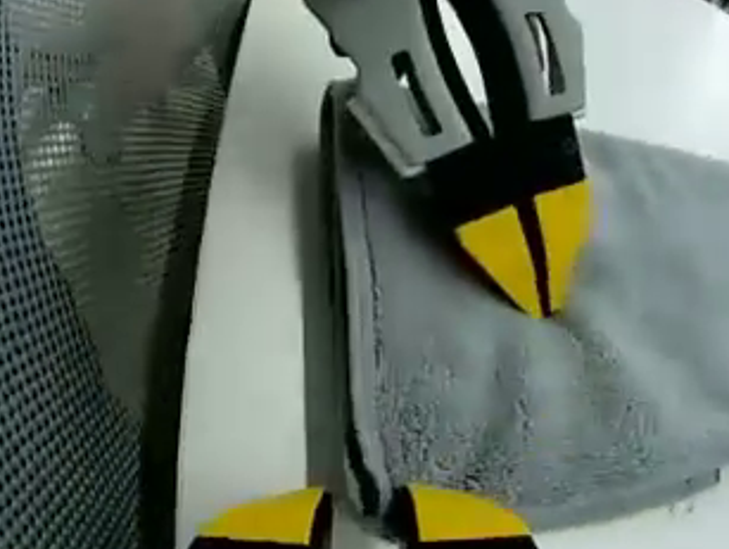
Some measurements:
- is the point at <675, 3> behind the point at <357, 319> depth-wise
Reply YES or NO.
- YES
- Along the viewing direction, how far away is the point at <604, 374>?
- Approx. 16 centimetres
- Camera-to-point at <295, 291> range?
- Approx. 17 centimetres
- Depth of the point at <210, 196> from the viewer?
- Approx. 18 centimetres
